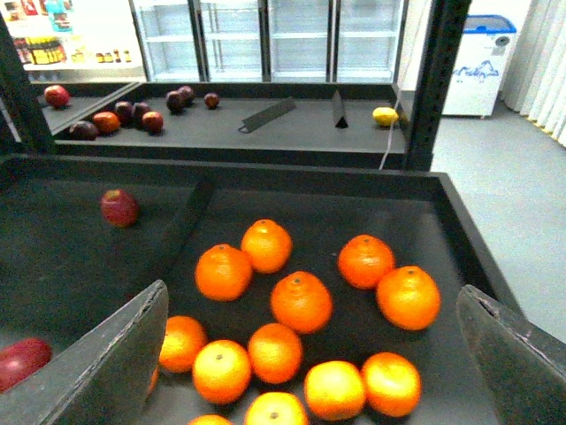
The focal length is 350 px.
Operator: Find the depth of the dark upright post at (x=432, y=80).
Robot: 78.5 cm.
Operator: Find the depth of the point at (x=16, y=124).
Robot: 104.1 cm.
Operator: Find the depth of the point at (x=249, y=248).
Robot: 65.4 cm.
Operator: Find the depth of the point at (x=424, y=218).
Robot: 82.9 cm.
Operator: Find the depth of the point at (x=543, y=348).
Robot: 7.2 cm.
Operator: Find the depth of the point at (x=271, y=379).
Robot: 46.3 cm.
